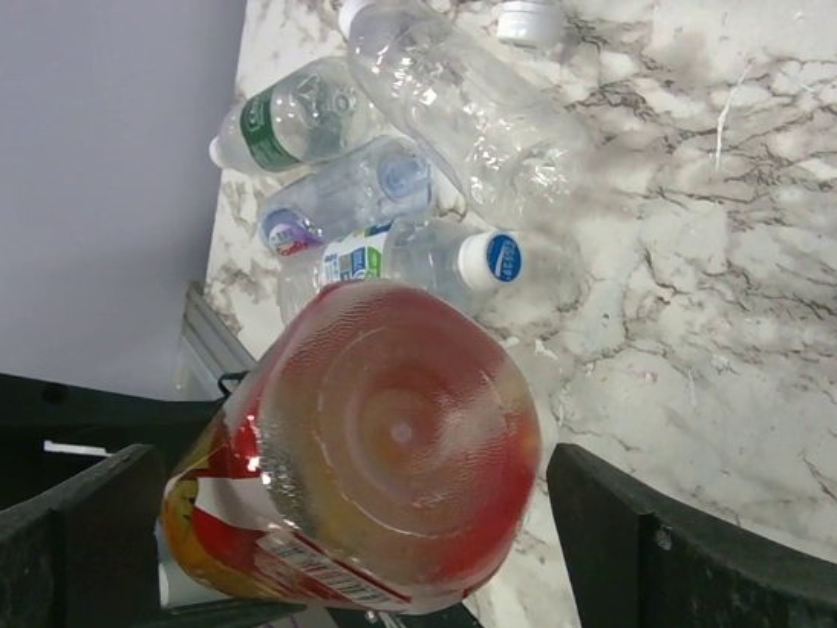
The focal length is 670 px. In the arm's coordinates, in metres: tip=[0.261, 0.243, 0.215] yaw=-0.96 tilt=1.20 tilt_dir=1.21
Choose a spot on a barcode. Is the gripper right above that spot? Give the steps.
Barcode: pixel (279, 544)
Spot straight below the gripper: (780, 414)
Gap right in the image: about -0.005 m
Gap up in the image: about -0.019 m
Image right, in the arm's axes = (cos(yaw), sin(yaw)) = (cos(-0.96), sin(-0.96)) = (0.574, -0.819)
Image up, in the arm's axes = (-sin(yaw), cos(yaw)) = (0.819, 0.574)
Move = gap right * image right + gap up * image up = -0.005 * (0.574, -0.819) + (-0.019) * (0.819, 0.574) = (-0.018, -0.007) m
New position = tip + move = (0.261, 0.243) + (-0.018, -0.007) = (0.243, 0.236) m
Distance to move = sqrt((-0.018)^2 + (-0.007)^2) = 0.019 m
Lined up (within 0.02 m)? 0.019 < 0.02, so yes
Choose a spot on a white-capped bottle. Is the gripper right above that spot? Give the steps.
White-capped bottle: pixel (450, 259)
Spot straight below the gripper: (780, 414)
Gap right in the image: about -0.145 m
Gap up in the image: about 0.078 m
Image right, in the arm's axes = (cos(yaw), sin(yaw)) = (cos(-0.96), sin(-0.96)) = (0.574, -0.819)
Image up, in the arm's axes = (-sin(yaw), cos(yaw)) = (0.819, 0.574)
Move = gap right * image right + gap up * image up = -0.145 * (0.574, -0.819) + 0.078 * (0.819, 0.574) = (-0.019, 0.164) m
New position = tip + move = (0.261, 0.243) + (-0.019, 0.164) = (0.242, 0.407) m
Distance to move = sqrt((-0.019)^2 + 0.164^2) = 0.165 m
Lined up (within 0.02 m)? 0.165 >= 0.02, so no
